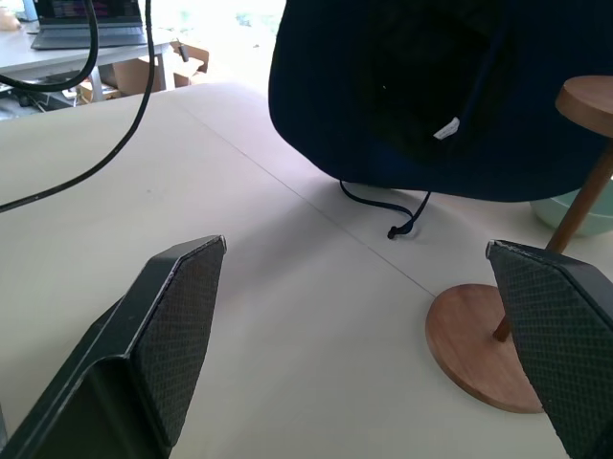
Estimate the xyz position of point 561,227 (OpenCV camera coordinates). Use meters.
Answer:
(0.184, -0.001, 0.268)

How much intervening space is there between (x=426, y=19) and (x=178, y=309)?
1.193 feet

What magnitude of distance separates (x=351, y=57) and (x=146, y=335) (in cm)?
36.8

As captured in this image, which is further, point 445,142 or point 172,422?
point 445,142

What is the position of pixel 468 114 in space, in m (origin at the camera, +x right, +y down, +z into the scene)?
(0.154, -0.107, 0.351)

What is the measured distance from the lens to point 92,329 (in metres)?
0.06

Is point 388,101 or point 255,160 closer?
point 388,101

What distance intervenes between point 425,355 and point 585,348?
0.944 ft

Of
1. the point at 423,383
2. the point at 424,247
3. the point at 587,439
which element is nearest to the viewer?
the point at 587,439

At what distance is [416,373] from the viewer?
1.044 feet

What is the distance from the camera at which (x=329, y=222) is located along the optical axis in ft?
1.56

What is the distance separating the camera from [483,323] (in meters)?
0.35

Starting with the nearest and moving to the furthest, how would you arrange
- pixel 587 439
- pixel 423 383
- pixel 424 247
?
pixel 587 439 < pixel 423 383 < pixel 424 247

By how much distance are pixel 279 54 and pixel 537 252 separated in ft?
1.14

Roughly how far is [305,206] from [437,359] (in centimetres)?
25.3

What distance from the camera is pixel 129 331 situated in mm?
60

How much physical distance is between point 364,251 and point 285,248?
0.09 m

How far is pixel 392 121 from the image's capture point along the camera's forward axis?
39.6cm

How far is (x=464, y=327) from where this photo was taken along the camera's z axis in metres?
0.35

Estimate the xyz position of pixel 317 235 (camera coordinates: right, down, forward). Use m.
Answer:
(0.016, 0.008, 0.456)

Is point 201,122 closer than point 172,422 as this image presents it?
No

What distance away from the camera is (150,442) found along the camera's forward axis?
65 mm

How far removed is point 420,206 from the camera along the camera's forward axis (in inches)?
20.25
